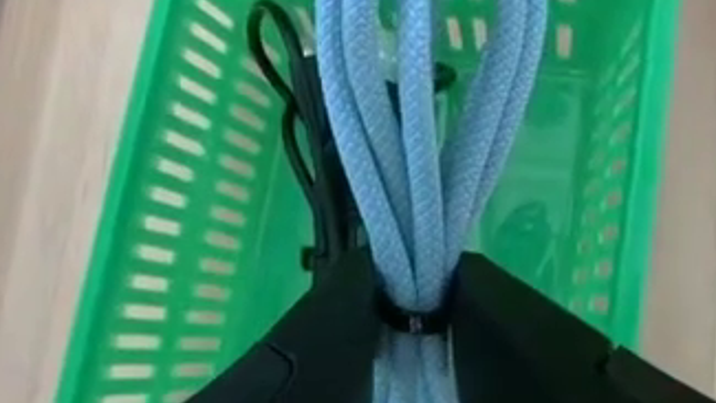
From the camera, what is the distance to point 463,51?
7.59 inches

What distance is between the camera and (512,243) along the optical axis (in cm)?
18.9

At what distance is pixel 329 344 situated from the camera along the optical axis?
0.07 meters

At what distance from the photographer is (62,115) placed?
9.22 inches

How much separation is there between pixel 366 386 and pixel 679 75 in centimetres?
14.3

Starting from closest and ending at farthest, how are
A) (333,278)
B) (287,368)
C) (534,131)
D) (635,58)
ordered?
(287,368) → (333,278) → (635,58) → (534,131)

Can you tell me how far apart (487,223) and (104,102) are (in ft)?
0.43

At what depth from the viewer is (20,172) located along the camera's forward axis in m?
0.23

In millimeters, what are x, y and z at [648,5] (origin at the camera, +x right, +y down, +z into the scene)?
(56, -38, 139)

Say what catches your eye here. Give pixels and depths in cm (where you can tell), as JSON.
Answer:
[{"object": "looped pale-blue cord", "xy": [421, 69]}, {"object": "green basket", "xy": [194, 179], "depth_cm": 18.1}]

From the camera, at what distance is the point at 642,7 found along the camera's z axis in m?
0.15

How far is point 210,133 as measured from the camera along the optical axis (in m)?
0.18

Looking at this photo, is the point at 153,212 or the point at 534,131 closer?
the point at 153,212

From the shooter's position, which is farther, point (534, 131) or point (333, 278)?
point (534, 131)

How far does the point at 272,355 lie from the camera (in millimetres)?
72

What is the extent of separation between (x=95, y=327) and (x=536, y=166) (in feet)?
0.38

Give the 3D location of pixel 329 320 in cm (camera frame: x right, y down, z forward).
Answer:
(-0.3, 1.3, 8.0)
